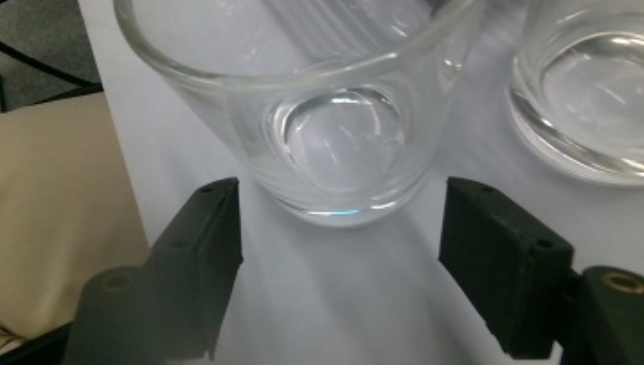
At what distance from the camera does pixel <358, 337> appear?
Looks like 0.121m.

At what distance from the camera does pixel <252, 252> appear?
Looks like 0.138m.

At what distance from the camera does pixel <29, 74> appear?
Looks like 1.214m.

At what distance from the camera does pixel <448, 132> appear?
Looks like 0.144m.

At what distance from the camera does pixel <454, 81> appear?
Looks like 0.150m.

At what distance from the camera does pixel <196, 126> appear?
Looks like 0.167m.

